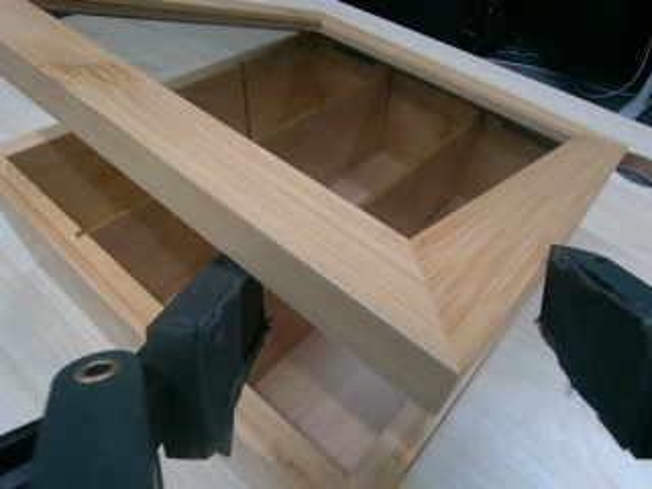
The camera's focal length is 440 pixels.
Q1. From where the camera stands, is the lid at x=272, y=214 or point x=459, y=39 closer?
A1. the lid at x=272, y=214

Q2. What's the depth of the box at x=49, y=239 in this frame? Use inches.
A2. 7.0 inches

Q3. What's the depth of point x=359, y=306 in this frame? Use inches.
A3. 2.9 inches

